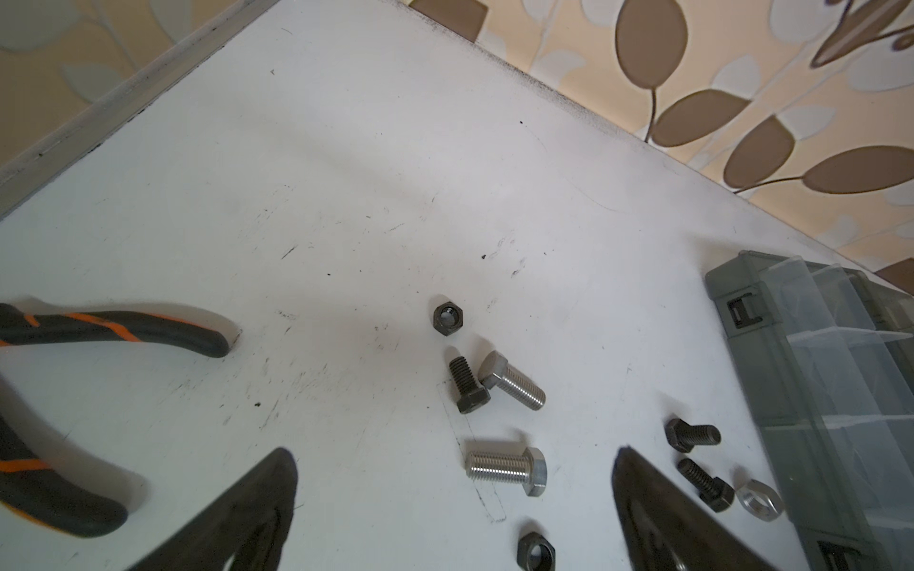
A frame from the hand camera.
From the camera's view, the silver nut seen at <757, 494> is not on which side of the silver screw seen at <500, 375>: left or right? Left
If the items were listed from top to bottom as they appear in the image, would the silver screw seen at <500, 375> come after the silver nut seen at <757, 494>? No
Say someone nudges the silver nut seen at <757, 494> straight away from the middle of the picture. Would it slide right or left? Right
